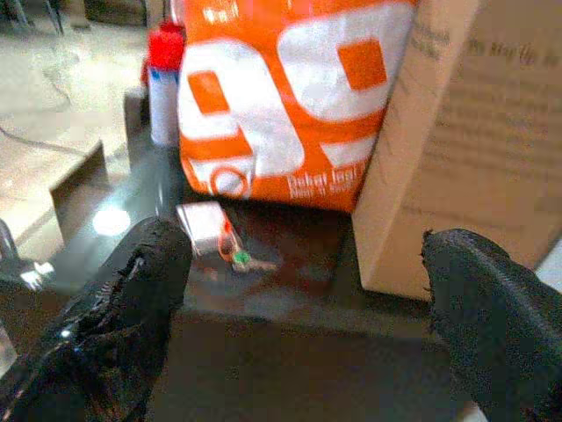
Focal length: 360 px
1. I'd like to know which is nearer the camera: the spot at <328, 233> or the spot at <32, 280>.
spot at <32, 280>
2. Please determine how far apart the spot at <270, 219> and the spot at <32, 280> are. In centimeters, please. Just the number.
28.2
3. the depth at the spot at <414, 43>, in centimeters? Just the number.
37.4
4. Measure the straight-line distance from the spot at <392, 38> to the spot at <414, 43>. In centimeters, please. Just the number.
3.4
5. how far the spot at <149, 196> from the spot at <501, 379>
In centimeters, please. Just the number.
49.6
